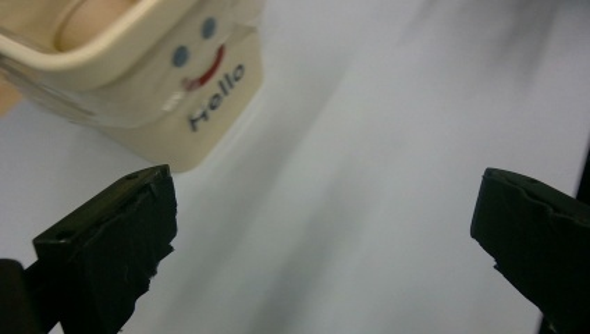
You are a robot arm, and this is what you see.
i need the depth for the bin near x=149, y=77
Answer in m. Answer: Maybe 0.169 m.
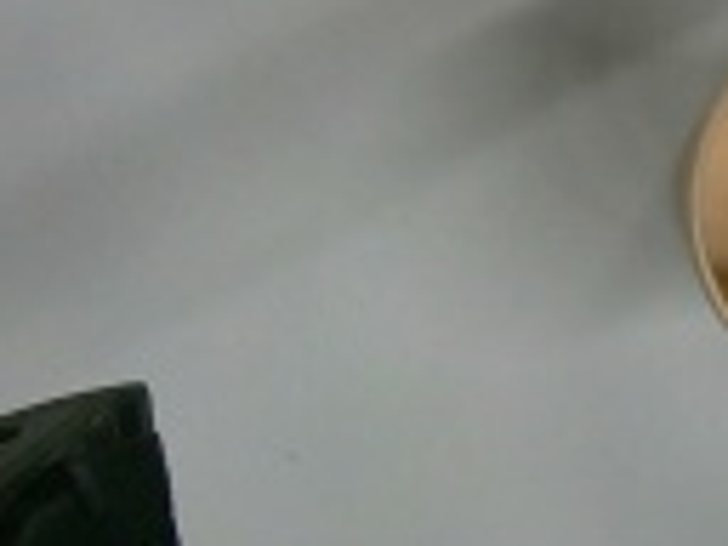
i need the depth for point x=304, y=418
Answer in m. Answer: Maybe 0.302 m.
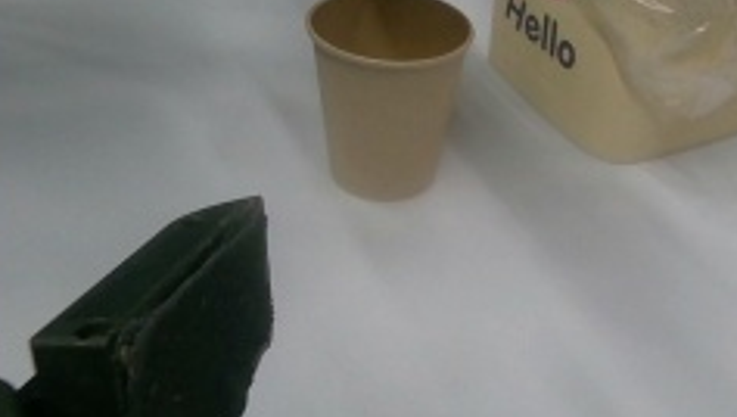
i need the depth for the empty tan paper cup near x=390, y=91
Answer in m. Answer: Maybe 0.286 m.
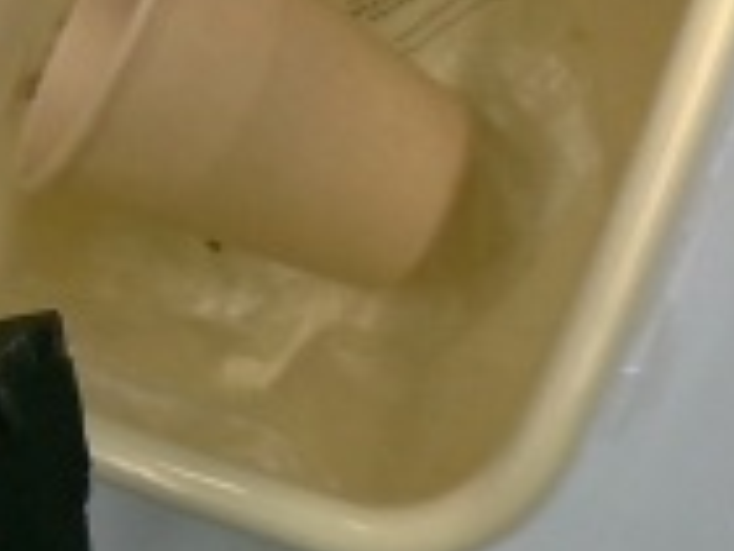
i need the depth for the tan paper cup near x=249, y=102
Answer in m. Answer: Maybe 0.231 m.
